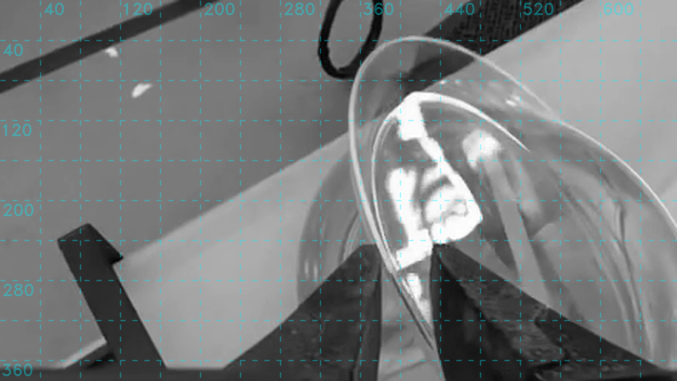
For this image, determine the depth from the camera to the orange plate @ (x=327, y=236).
The depth is 18.8 centimetres.
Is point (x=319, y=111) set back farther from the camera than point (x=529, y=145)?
Yes
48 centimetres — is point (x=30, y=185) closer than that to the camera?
No
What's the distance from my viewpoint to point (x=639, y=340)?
About 17.5 centimetres from the camera.
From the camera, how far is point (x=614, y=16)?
26.0 centimetres or so.
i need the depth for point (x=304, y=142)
115.6 centimetres, roughly.
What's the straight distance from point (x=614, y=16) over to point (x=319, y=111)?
~96.0 centimetres
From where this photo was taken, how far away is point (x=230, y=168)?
112.0 centimetres or so.
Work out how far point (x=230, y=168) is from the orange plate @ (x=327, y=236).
~96.4 centimetres
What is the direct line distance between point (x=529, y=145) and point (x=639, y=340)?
Estimated: 8.3 centimetres.
